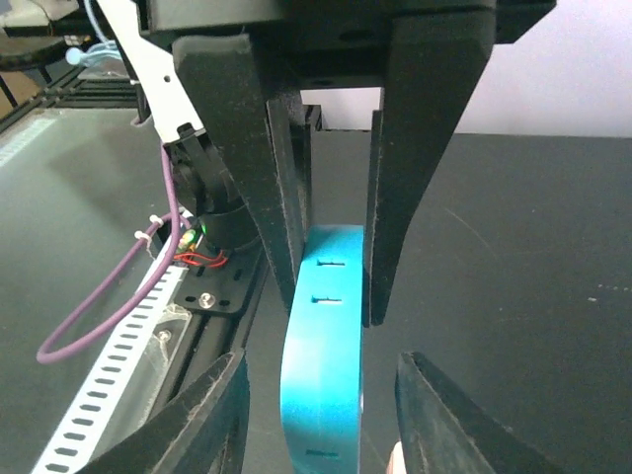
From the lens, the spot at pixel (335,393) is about 8.1cm away.
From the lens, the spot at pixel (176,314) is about 37.0cm away.
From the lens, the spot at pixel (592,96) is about 52.6cm away.
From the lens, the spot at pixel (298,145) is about 12.9cm away.
